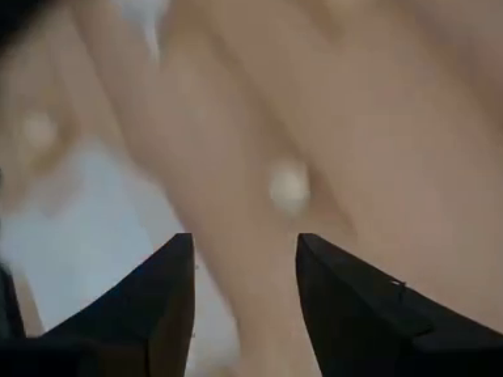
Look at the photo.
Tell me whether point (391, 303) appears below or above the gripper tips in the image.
Below
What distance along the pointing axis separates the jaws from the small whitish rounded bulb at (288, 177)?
221 millimeters
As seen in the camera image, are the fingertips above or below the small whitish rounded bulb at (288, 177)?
Below
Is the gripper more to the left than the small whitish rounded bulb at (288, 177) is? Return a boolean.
True
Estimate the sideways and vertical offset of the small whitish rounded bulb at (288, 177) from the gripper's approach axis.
Right: 51 millimeters, down: 62 millimeters
